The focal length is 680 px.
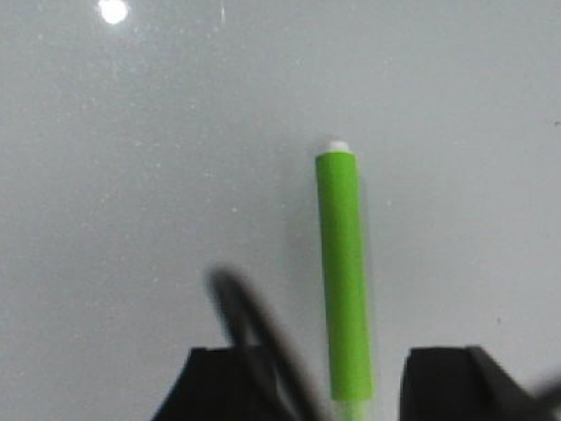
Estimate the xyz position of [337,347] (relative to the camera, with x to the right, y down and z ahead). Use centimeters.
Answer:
(2.1, 5.0, 24.7)

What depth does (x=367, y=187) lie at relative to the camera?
0.859 feet

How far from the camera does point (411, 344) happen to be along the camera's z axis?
0.250 metres

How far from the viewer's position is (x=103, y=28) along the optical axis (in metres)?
0.278

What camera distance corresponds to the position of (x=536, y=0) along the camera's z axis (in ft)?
0.894

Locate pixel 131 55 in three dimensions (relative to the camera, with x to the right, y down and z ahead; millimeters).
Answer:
(-59, -62, 276)

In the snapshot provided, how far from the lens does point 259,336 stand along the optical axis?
0.254m

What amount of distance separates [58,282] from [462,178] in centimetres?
15.9

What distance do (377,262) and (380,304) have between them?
0.016 metres

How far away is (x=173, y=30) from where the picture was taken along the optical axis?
0.909ft

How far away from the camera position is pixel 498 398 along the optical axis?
92mm

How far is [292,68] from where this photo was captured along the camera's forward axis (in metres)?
0.272

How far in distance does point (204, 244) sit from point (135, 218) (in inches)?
1.12

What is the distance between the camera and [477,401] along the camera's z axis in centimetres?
9.4

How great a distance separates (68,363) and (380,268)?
12.1cm

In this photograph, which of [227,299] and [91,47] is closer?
[227,299]

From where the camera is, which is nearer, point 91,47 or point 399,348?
point 399,348

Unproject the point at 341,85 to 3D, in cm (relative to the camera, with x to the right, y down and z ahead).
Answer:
(2.4, -5.0, 27.0)

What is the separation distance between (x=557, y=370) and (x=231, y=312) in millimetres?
123

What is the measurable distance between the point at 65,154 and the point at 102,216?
29 mm
